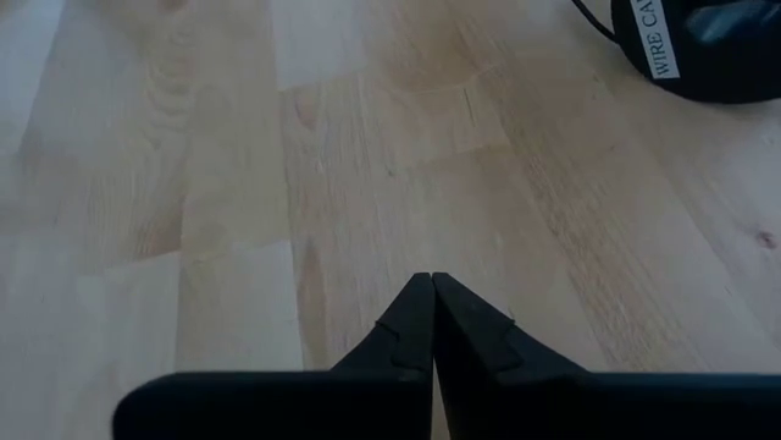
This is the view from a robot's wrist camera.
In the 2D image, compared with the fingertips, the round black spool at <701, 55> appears higher.
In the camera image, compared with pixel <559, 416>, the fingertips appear higher.
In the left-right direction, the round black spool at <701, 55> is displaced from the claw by 9 centimeters to the right.
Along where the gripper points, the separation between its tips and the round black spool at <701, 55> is 5 centimeters.
